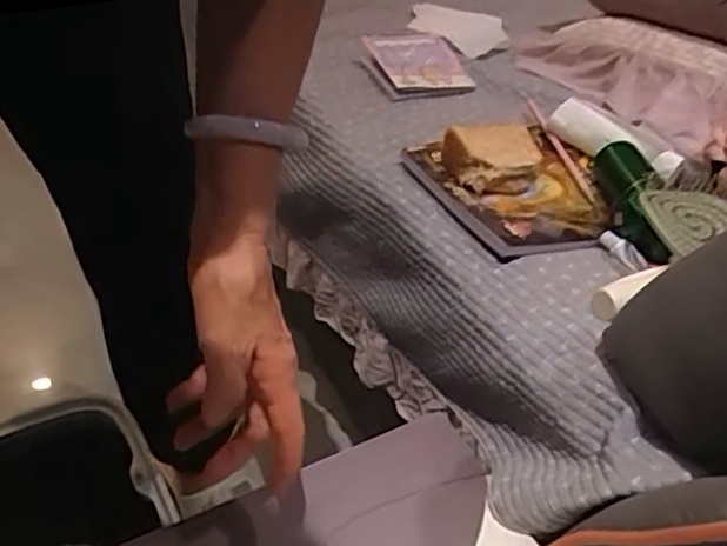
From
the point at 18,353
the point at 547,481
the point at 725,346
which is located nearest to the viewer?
the point at 725,346

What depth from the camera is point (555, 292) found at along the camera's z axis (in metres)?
0.559

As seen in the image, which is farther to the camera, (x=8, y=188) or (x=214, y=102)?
(x=8, y=188)

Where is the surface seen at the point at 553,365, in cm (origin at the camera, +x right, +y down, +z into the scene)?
(13.7, 6.7, 52.5)

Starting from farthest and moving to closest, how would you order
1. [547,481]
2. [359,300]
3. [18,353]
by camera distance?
1. [18,353]
2. [359,300]
3. [547,481]

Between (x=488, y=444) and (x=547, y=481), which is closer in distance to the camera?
(x=547, y=481)

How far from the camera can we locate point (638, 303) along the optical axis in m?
0.474

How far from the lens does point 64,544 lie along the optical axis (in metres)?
0.792

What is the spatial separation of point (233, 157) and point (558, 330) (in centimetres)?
27.5

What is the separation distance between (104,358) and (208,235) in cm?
87.6

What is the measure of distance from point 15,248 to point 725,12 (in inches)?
41.52

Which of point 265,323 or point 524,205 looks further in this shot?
point 524,205

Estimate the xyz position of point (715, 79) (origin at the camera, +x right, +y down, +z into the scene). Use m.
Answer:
(0.329, -0.181, 0.680)

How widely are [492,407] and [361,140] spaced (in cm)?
30.4

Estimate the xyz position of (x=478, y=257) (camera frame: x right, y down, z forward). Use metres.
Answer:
(0.094, -0.013, 0.599)

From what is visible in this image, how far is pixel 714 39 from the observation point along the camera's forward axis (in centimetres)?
70.6

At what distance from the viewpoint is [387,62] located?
80.4 cm

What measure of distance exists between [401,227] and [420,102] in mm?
183

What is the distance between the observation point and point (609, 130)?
688 millimetres

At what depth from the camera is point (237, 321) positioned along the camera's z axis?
1.265ft

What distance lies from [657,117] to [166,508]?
57.2 centimetres

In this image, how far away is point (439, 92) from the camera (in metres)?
0.801

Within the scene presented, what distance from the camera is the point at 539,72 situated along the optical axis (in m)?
0.832
